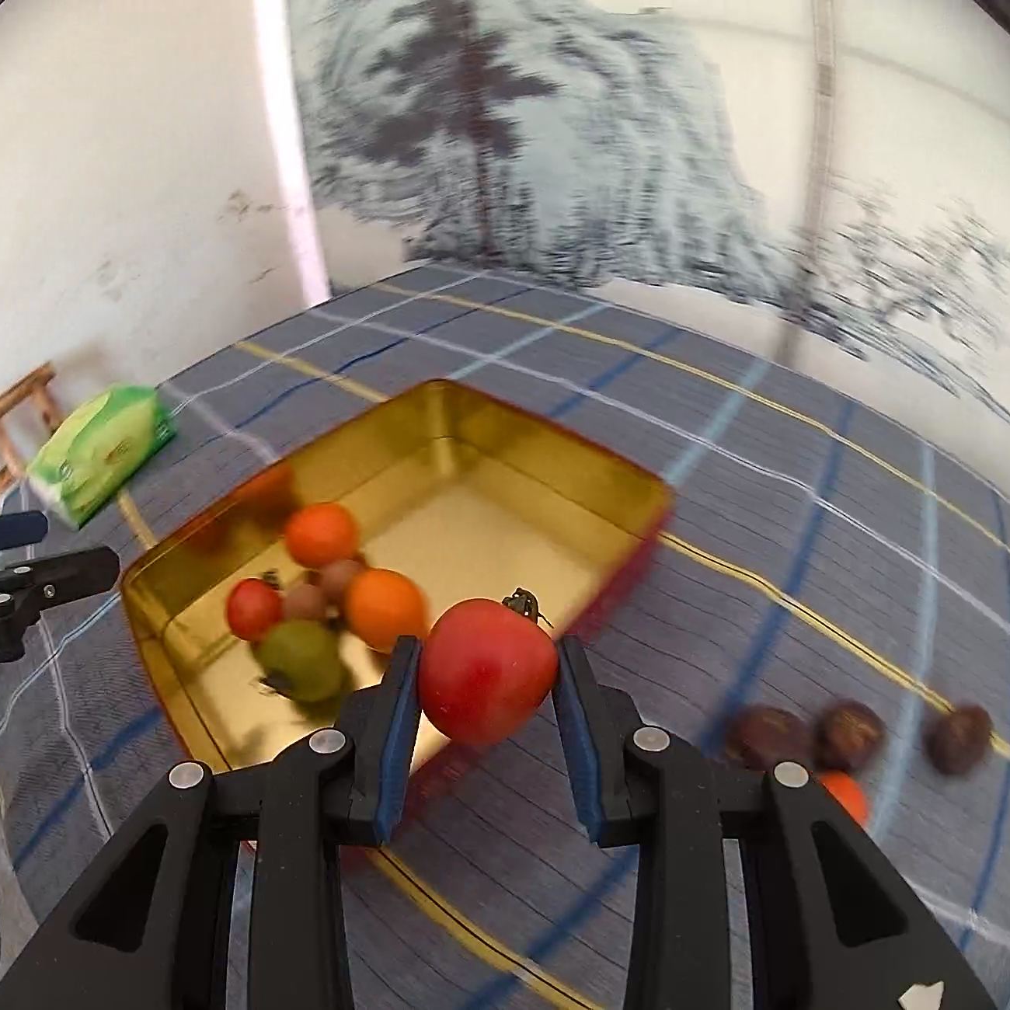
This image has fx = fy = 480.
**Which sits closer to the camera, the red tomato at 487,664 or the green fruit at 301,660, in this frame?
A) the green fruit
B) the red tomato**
B

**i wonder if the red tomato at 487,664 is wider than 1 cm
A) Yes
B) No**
A

